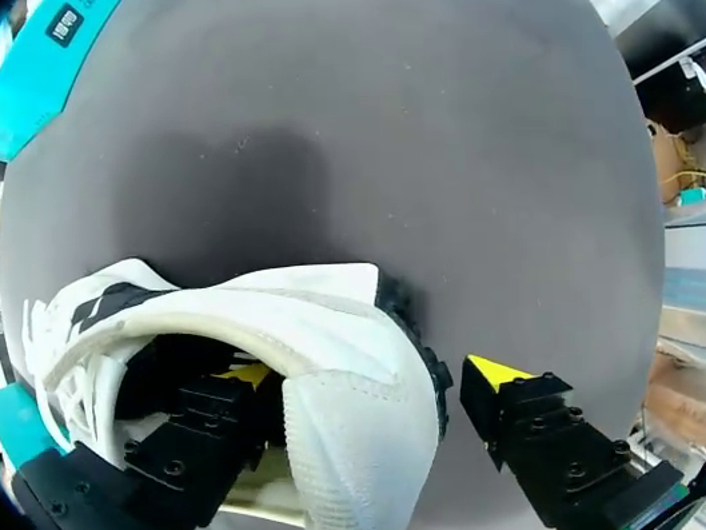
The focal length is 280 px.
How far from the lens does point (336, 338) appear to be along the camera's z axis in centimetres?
7.3

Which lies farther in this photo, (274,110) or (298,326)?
(274,110)

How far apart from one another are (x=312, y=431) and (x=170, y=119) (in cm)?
20.9

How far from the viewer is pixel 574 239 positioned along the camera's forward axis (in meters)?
0.14

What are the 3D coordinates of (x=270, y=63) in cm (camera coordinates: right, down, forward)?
(-5.8, -13.2, 14.7)

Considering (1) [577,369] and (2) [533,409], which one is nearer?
(2) [533,409]

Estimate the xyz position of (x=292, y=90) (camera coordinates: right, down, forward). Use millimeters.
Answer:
(-39, -106, 147)

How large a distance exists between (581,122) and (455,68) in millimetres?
106

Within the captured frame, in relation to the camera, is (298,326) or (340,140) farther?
(340,140)

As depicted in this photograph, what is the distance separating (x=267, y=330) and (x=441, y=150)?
0.13 meters

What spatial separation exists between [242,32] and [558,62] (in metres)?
0.25

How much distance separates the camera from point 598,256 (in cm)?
14.1

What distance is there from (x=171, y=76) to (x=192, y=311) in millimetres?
204

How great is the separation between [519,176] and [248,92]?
0.584 ft

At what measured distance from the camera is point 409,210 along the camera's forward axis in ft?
0.48

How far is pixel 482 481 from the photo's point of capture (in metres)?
0.15

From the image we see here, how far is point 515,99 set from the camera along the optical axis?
0.460 ft

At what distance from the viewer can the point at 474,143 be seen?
0.14m

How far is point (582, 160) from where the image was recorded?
13.9 centimetres

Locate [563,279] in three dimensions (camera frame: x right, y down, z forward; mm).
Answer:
(133, 11, 143)

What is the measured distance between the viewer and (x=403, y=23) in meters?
0.14
